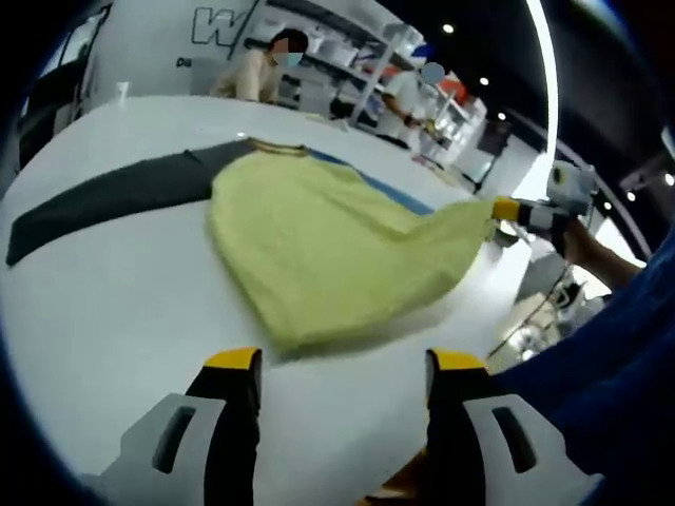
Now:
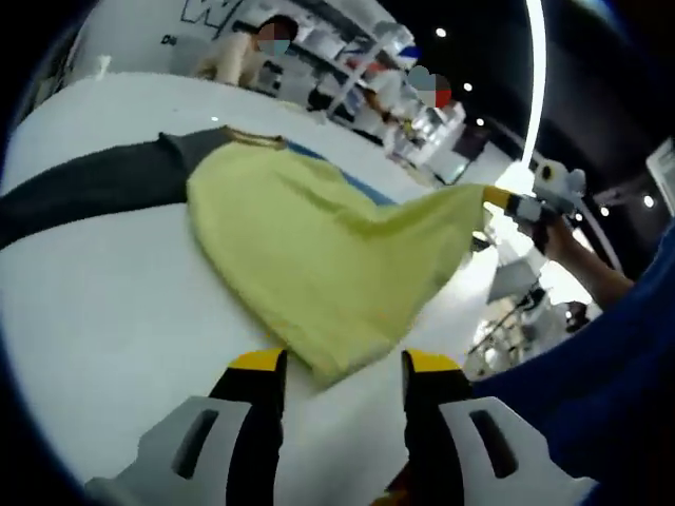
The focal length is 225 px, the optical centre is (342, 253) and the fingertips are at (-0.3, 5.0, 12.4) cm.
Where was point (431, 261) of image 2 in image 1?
[444, 265]
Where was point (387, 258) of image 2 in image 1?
[403, 259]
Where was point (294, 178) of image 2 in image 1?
[315, 182]
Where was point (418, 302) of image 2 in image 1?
[429, 300]
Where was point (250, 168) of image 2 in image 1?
[272, 174]
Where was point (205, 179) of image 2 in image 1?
[226, 186]
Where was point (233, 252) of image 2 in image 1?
[249, 253]
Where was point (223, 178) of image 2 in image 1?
[244, 184]
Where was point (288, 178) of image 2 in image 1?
[309, 182]
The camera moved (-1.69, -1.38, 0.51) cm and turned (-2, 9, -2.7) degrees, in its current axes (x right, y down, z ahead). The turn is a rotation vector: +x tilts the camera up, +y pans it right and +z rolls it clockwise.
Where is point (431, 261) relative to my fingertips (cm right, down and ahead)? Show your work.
Same point in image 1: (444, 265)
Lens distortion: too large to triangulate
Depth ≈ 22.5 cm
Right of the camera ≈ 9.4 cm
Down from the camera ≈ 0.8 cm
From the fingertips = (right, down, depth) - fingertips = (9.4, 0.8, 22.5) - (-0.3, 5.0, 12.4) = (9.7, -4.2, 10.1) cm
Between the fingers? no
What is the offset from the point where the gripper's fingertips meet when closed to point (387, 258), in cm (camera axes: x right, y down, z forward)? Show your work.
Same point in image 1: (403, 259)
Lens distortion: too large to triangulate
Depth ≈ 25.2 cm
Right of the camera = (x - centre x) * depth / focal length = (387 - 342) * 25.2 / 225 = 5.0 cm
Down from the camera = (y - centre y) * depth / focal length = (258 - 253) * 25.2 / 225 = 0.6 cm
From the fingertips = (right, down, depth) - fingertips = (5.0, 0.6, 25.2) - (-0.3, 5.0, 12.4) = (5.3, -4.4, 12.8) cm
Between the fingers? no
